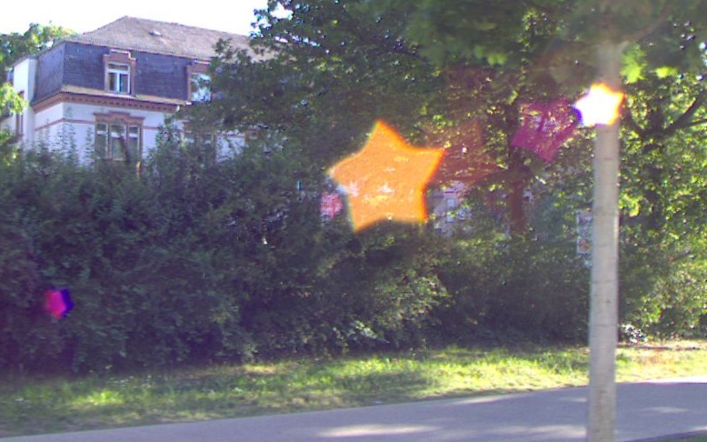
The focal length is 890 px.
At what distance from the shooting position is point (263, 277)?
9288 mm

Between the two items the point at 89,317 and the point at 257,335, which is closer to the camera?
the point at 89,317

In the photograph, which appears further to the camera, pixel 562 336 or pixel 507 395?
pixel 562 336

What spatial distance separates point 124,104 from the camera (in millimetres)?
51672

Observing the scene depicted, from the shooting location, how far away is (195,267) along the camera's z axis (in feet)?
30.0

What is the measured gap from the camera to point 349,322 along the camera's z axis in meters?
10.5

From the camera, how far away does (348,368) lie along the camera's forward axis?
10.5 m

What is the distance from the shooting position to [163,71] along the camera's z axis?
53657 mm

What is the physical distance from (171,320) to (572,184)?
857cm

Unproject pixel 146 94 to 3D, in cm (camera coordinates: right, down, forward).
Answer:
(-1250, -740, 5296)

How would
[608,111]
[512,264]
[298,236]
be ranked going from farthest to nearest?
1. [512,264]
2. [298,236]
3. [608,111]

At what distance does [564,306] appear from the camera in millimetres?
12757

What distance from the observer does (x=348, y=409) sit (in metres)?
8.69

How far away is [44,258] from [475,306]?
591cm

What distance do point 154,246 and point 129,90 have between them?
45681 mm

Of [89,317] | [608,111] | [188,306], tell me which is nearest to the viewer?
[608,111]

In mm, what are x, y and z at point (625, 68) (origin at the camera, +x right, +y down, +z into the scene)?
(1068, -586, 3882)

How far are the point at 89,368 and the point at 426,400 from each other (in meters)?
3.47

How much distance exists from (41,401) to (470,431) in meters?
3.86

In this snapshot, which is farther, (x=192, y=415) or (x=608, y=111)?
(x=192, y=415)

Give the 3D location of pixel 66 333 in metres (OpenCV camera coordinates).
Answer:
(-2.64, 0.99, 7.94)

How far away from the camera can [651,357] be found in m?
13.3

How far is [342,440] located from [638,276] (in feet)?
23.6
